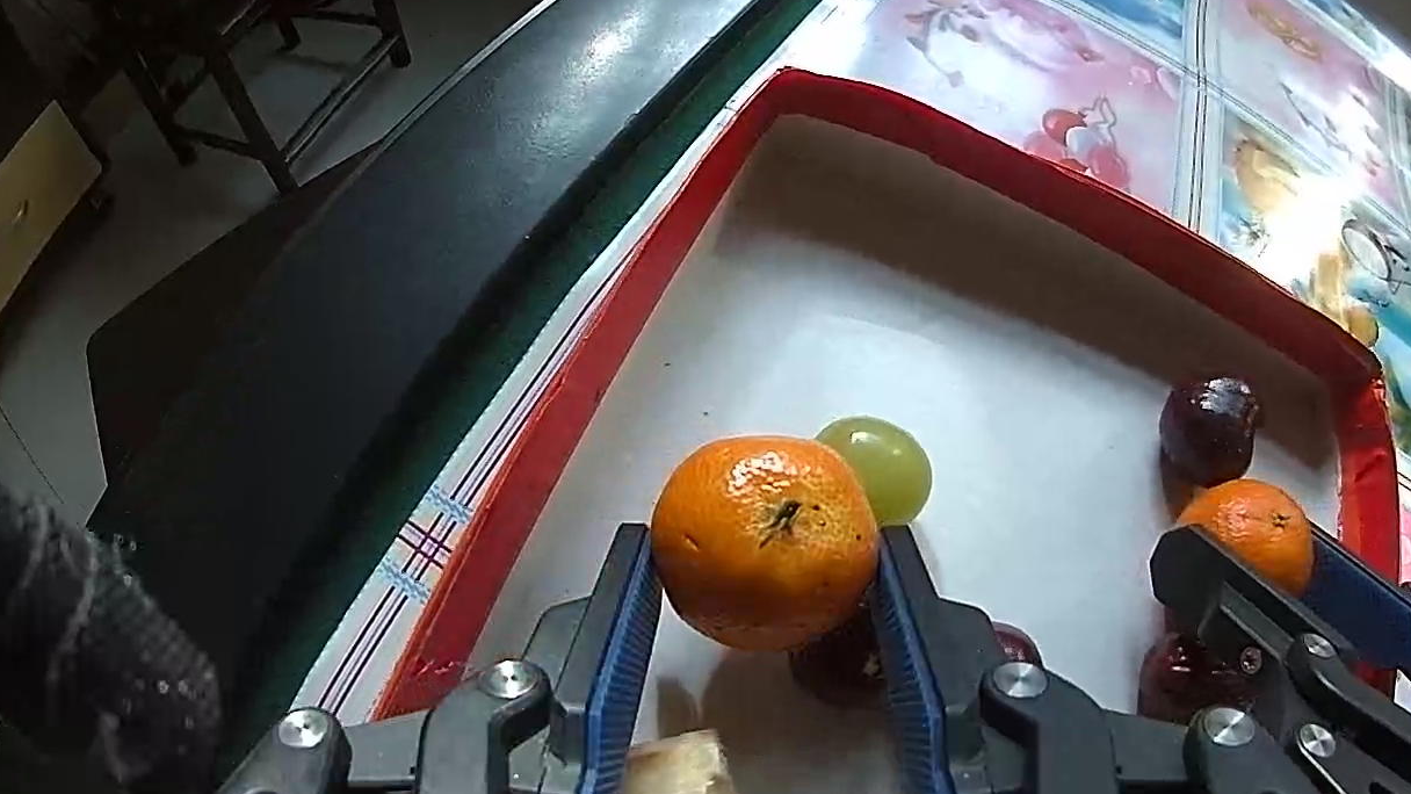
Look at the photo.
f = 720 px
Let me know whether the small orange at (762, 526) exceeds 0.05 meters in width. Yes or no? No
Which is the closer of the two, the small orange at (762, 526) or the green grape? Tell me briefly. The small orange, by the look of it.
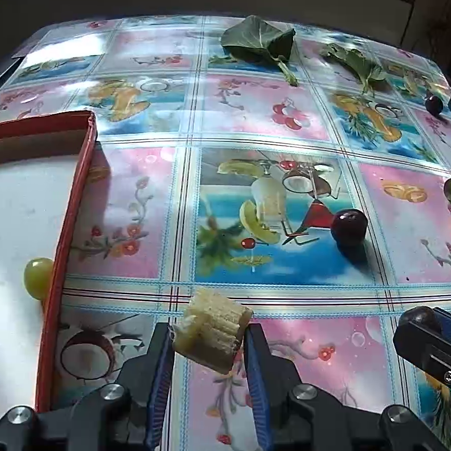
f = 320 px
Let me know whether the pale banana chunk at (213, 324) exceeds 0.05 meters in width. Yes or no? No
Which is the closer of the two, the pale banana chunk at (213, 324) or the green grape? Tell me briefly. The pale banana chunk, by the look of it.
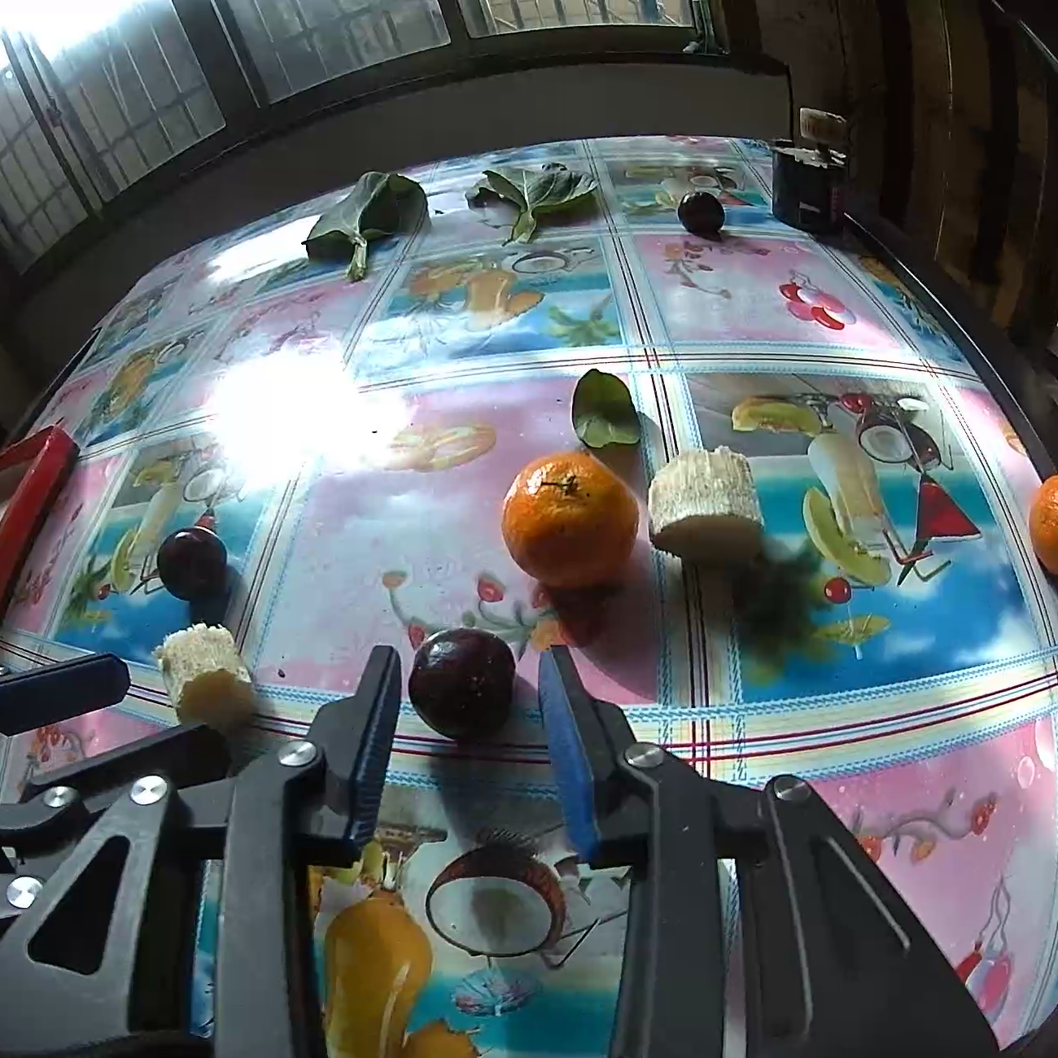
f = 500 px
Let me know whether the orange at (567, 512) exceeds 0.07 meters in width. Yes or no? No
